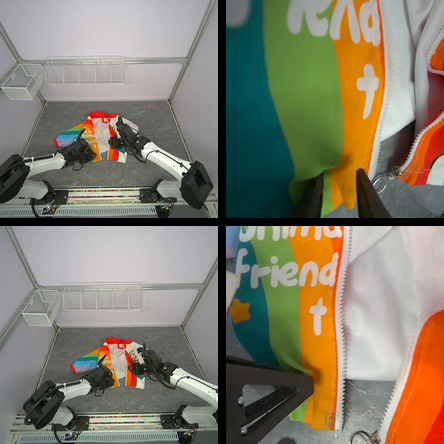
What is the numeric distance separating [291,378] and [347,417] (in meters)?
0.063

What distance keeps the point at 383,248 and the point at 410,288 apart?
49 millimetres

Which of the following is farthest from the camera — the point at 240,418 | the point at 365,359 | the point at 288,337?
the point at 288,337

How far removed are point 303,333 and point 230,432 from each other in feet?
0.304

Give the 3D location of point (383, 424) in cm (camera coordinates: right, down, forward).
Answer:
(4.2, 6.8, 22.4)

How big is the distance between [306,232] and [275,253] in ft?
0.122

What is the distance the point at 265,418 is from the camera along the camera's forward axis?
0.241 meters

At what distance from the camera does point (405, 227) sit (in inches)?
8.59

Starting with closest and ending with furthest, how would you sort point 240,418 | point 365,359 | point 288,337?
point 240,418 → point 365,359 → point 288,337

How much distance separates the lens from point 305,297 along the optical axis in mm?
260

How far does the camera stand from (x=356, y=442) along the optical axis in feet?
0.835

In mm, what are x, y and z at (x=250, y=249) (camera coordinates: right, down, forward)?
(-82, -81, 274)

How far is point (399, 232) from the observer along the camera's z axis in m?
0.232

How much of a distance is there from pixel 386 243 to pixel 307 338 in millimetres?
114

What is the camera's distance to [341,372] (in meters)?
0.252

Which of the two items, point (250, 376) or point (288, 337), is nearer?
point (250, 376)

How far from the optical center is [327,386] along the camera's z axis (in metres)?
0.258

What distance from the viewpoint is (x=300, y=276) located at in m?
0.261

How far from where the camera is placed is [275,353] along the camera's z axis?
274mm

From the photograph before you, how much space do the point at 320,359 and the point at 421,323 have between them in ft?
0.332

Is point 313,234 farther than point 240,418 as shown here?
Yes

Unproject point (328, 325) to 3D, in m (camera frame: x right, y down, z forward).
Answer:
(-0.003, -0.010, 0.251)
